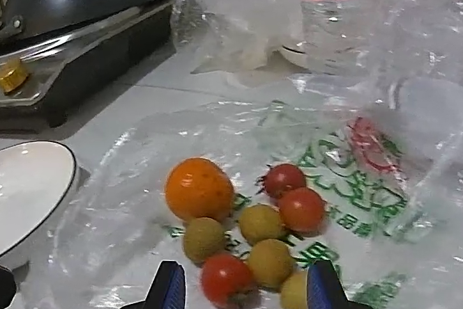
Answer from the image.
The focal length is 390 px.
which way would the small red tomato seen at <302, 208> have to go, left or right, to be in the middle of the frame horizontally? Left.
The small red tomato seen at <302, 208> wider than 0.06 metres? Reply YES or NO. NO.
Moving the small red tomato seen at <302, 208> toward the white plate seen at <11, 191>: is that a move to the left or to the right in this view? Left.
